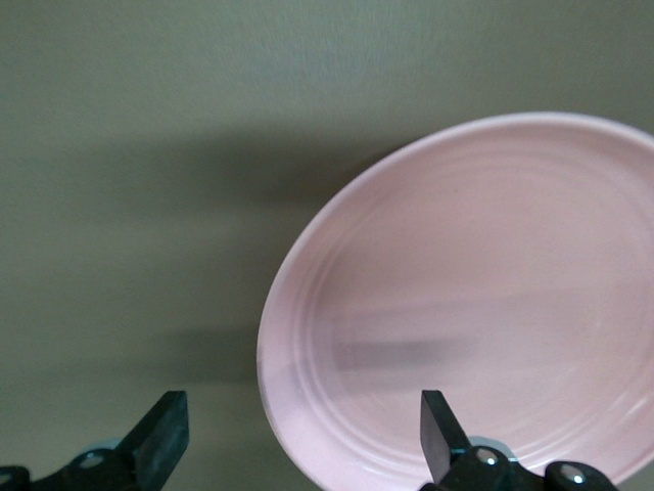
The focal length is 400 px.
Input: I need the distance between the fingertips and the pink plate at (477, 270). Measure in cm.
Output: 9.2 centimetres in a straight line.
